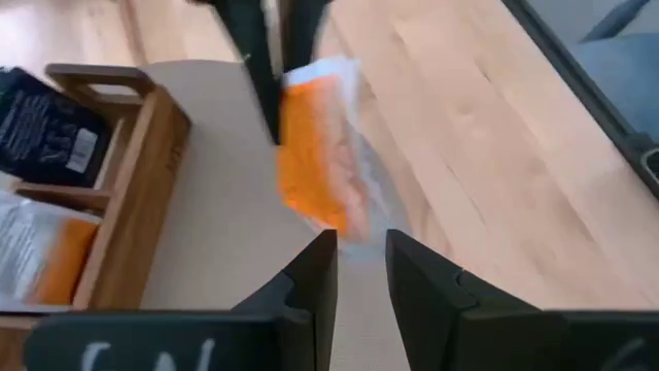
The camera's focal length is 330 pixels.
Operator: If the robot was trying to centre the wooden box at (127, 199), did its aim overshoot to the left?
Robot: No.
Operator: Suppose the robot wants the dark blue packet at (56, 134) to leave its view as fast as possible. Should it rotate the camera right or left?
Robot: Right.
Operator: Which way must the camera pan, left or right, for the wooden box at (127, 199) to leave the frame without ever passing the middle?
Robot: Right.
